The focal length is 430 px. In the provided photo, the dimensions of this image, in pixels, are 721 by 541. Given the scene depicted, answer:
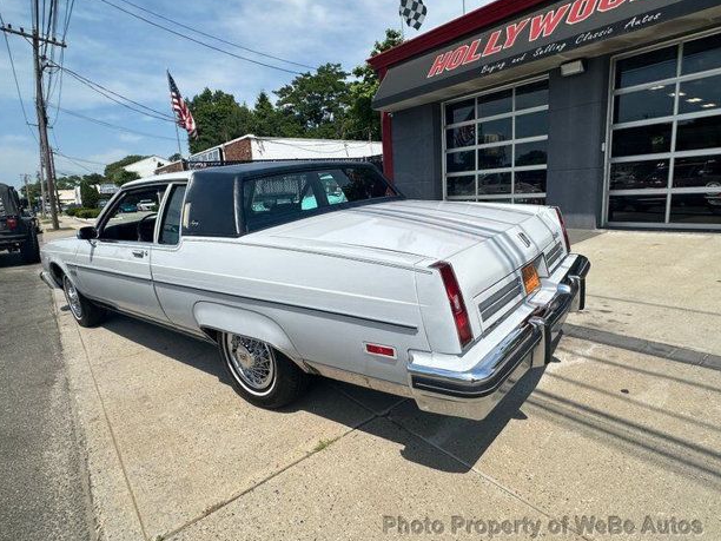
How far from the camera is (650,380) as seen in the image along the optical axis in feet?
9.62

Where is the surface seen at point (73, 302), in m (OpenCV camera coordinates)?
(-3.43, 0.38, 5.17)

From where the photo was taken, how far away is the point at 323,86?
5706 cm

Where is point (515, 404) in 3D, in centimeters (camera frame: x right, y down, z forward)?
(100, 87, 278)

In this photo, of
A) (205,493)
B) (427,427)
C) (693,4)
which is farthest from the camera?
(693,4)

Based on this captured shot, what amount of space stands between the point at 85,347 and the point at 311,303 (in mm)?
3471

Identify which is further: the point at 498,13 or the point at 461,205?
the point at 498,13

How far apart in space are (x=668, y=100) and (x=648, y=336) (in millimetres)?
6085

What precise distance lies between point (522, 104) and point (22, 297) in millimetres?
10344

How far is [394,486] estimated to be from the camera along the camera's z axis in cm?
218

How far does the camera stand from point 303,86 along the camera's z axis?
187 feet

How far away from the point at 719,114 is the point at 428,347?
26.5ft

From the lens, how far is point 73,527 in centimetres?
209

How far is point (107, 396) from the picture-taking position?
3342mm

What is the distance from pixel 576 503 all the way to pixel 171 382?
293 centimetres

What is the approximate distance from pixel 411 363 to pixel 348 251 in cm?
65

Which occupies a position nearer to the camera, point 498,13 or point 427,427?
point 427,427

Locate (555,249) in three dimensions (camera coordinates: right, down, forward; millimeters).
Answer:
(1461, -160, 3208)

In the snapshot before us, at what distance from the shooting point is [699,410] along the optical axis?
8.38 ft

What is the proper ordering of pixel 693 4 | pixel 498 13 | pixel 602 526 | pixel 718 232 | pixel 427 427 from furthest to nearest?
pixel 498 13
pixel 718 232
pixel 693 4
pixel 427 427
pixel 602 526

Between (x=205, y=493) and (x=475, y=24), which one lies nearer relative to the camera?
(x=205, y=493)

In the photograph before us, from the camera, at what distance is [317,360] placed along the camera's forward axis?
2.39 m

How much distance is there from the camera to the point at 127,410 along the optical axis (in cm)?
310
